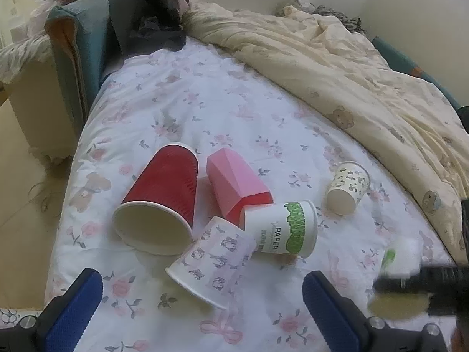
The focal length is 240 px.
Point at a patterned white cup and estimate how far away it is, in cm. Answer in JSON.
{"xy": [211, 260], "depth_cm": 20.3}
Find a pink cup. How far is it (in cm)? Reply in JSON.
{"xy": [238, 184], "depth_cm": 27.1}
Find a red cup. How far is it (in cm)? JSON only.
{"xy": [161, 199], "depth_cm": 22.2}
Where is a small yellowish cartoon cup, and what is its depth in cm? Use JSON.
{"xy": [347, 185], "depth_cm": 31.4}
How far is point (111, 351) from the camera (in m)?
0.19
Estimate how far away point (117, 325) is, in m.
0.21
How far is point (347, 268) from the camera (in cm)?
28.7
